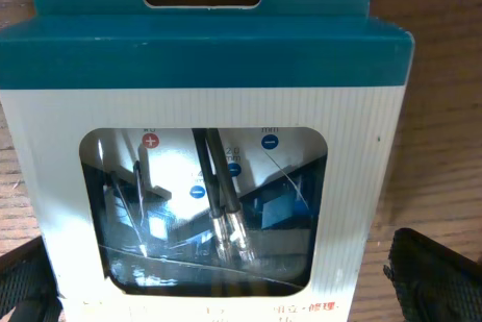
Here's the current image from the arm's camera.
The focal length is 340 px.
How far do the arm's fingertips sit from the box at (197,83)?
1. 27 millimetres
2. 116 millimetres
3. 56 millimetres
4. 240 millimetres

3. 56 millimetres

